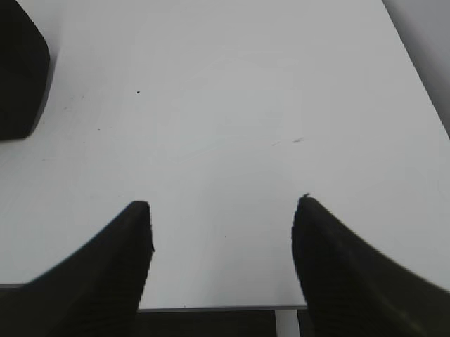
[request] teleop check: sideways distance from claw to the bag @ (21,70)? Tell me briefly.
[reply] 8.9in left, approximately.
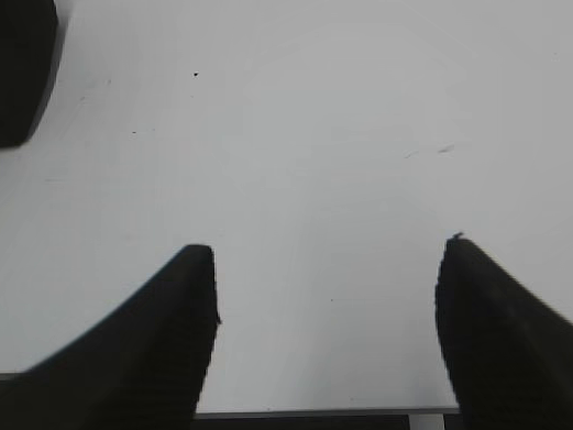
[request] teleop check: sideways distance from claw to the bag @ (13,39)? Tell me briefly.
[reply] 8.9in left, approximately.
